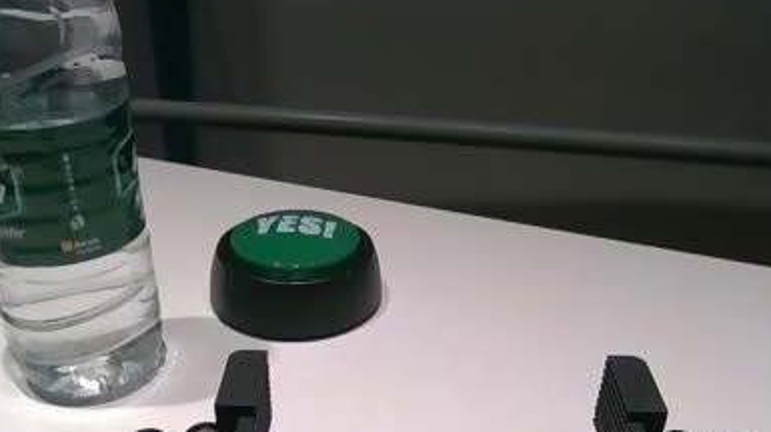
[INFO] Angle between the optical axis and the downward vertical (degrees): 65
